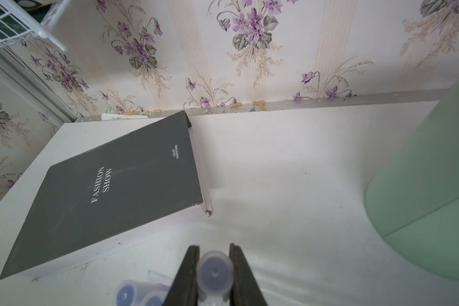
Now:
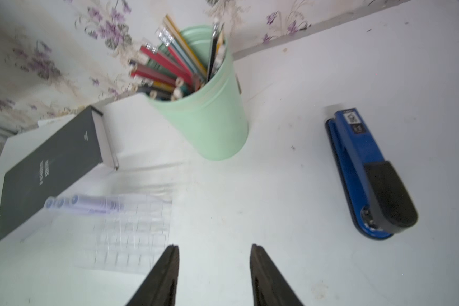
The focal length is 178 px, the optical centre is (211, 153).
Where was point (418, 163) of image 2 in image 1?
out of view
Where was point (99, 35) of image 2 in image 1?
[231, 26]
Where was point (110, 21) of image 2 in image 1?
[258, 10]
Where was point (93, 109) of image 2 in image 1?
[186, 117]
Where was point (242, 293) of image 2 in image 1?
out of view
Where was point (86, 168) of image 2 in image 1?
[172, 204]
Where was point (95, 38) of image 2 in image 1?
[225, 29]
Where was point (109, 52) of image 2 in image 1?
[231, 52]
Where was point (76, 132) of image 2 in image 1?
[160, 141]
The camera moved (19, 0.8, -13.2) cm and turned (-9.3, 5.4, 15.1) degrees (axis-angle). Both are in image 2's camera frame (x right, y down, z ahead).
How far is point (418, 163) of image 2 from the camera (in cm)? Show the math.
Match in image 1: out of view, so can't triangulate
Depth ≈ 22.4 cm
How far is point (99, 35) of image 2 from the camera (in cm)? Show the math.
Match in image 1: (231, 26)
Lens distortion: small, but non-square pixels can throw off triangulation
Depth ≈ 37.4 cm
